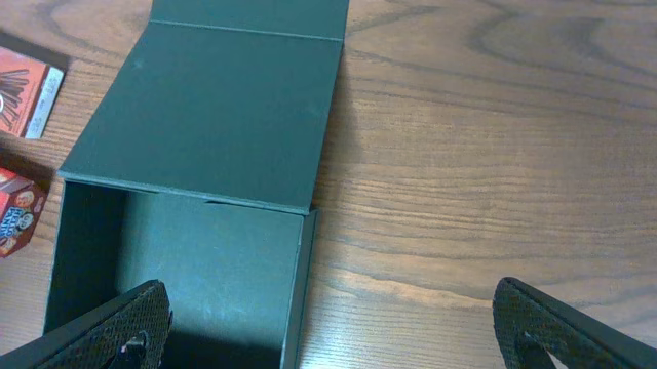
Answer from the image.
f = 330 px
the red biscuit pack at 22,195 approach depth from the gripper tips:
8.3in
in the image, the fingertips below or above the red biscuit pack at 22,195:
below
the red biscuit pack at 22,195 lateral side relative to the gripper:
left
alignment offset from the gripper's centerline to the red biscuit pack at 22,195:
left 11.6in, down 2.9in
